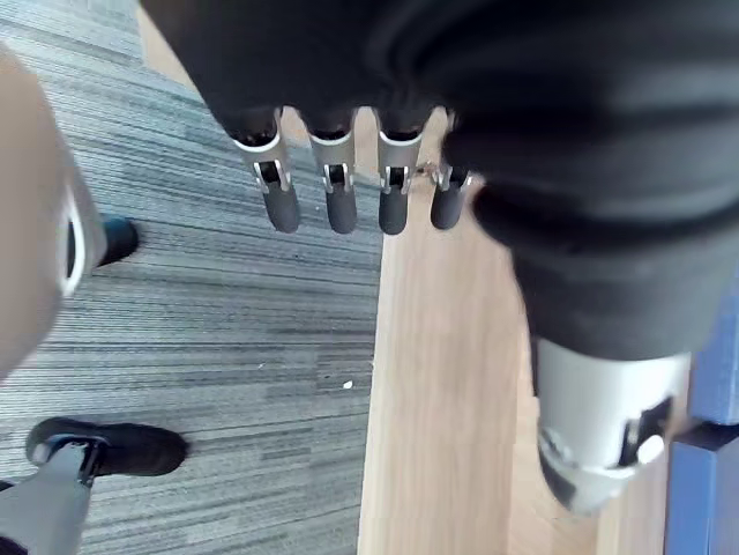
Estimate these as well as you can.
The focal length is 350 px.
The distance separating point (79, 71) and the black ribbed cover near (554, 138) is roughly 68.1 centimetres.
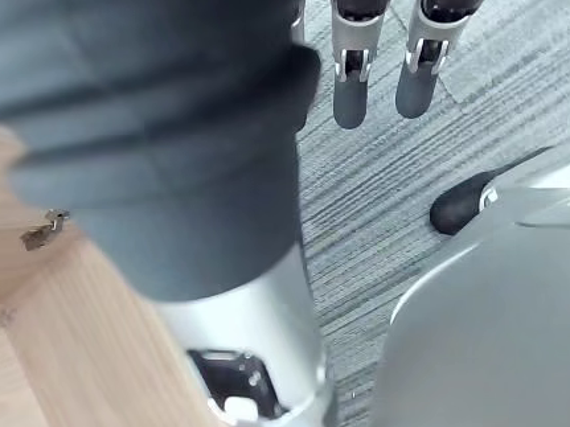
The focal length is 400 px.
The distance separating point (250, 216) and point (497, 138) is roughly 57.5 centimetres.
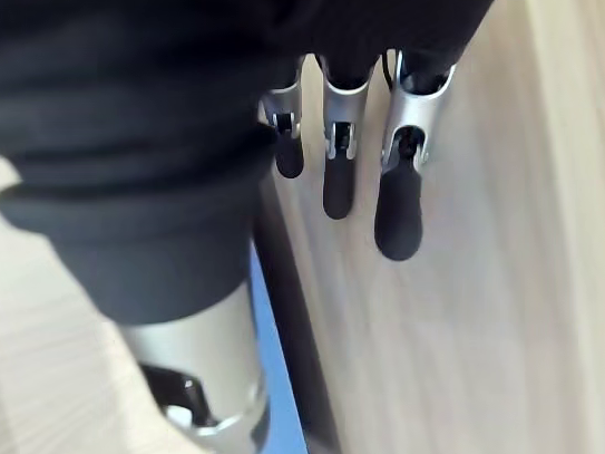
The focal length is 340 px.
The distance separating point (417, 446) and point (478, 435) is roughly 2.8 centimetres.
